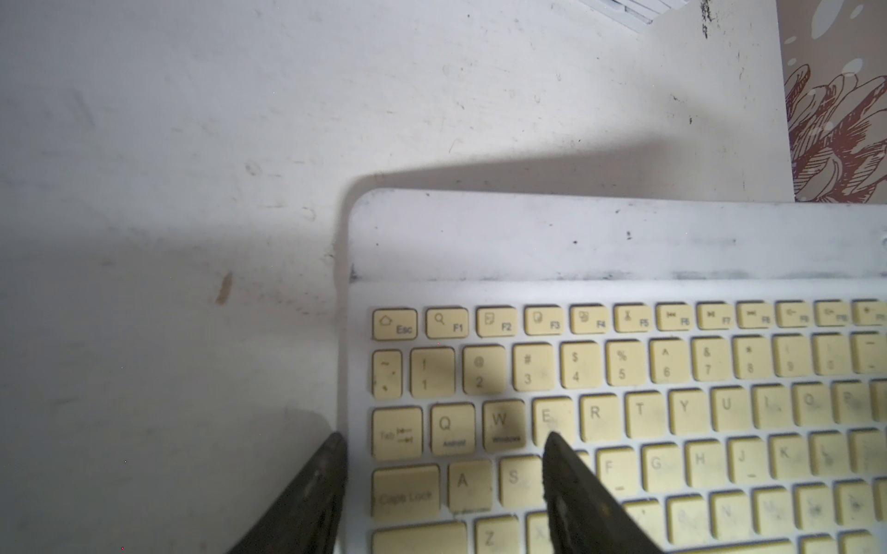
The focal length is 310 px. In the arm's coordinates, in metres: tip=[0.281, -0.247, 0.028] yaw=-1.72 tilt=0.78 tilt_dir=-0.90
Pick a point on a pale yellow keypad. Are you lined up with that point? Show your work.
Pale yellow keypad: at (543, 318)
Spot straight below the gripper: (441, 447)
Error right in the picture ~ 0.028 m
Error up in the picture ~ 0.037 m
Picture right, in the arm's axes = (cos(yaw), sin(yaw)) = (cos(-1.72), sin(-1.72)) = (-0.149, -0.989)
Picture up, in the arm's axes = (-sin(yaw), cos(yaw)) = (0.989, -0.149)
Move = error right * picture right + error up * picture up = 0.028 * (-0.149, -0.989) + 0.037 * (0.989, -0.149) = (0.032, -0.033) m
Target = tip + move = (0.281, -0.247) + (0.032, -0.033) = (0.313, -0.280) m
Distance to move = sqrt(0.032**2 + (-0.033)**2) = 0.046 m
Lined up (within 0.02 m)? 0.046 >= 0.02, so no
